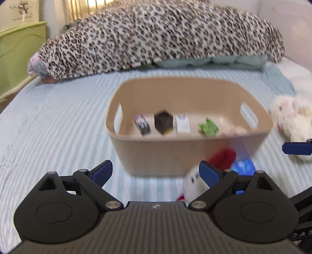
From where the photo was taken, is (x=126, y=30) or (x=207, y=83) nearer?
(x=207, y=83)

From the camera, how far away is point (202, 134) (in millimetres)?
341

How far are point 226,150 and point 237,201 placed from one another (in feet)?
0.51

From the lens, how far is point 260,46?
0.53 meters

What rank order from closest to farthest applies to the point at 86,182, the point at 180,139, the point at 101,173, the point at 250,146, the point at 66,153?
the point at 86,182 < the point at 101,173 < the point at 180,139 < the point at 250,146 < the point at 66,153

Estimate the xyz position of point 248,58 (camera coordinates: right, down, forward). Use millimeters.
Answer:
(498, -374, 604)

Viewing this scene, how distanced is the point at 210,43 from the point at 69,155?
2.293 ft

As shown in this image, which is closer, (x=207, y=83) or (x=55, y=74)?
(x=207, y=83)

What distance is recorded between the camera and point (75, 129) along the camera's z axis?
364 millimetres

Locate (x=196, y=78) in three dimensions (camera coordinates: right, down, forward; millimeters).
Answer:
(97, -120, 334)

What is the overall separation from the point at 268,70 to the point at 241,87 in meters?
0.58

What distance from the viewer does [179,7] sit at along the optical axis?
0.51 m

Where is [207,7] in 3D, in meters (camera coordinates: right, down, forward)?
(0.260, -0.612, 0.519)

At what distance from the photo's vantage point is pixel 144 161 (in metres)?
0.22

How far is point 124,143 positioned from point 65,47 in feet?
2.33

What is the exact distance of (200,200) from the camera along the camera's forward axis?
0.06 m

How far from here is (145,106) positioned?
37.1 cm

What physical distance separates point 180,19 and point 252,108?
513 millimetres

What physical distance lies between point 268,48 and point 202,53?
0.48 metres

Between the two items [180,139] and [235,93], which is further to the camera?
[235,93]

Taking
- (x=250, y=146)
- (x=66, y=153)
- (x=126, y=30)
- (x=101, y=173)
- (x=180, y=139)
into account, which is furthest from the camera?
(x=126, y=30)

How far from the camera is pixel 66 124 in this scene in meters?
0.38

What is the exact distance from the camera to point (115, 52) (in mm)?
585
